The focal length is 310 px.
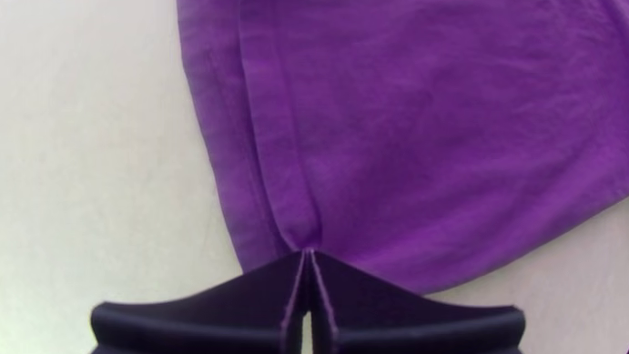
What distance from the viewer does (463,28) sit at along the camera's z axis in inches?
5.36

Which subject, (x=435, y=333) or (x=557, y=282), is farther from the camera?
(x=557, y=282)

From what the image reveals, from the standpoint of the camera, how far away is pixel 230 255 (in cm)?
12.1

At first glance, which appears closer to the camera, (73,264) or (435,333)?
(435,333)

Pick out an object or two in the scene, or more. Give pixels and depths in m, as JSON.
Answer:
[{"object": "shirt", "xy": [455, 109], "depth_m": 0.130}]

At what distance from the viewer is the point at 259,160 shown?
0.12m

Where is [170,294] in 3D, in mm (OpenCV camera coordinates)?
(-61, 50, 118)

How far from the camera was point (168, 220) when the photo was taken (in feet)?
0.40

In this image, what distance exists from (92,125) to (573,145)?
255 millimetres

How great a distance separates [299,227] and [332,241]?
0.01 m

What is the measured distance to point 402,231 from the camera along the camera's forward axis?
124 mm

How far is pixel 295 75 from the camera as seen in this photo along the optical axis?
129 millimetres

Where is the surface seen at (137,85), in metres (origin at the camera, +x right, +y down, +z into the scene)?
(-0.084, -0.044, 0.128)

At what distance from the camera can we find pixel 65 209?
0.12 m

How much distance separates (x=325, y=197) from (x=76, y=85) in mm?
143

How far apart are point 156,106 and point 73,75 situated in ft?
0.21

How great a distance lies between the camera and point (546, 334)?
12.2 centimetres

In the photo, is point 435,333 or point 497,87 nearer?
point 435,333
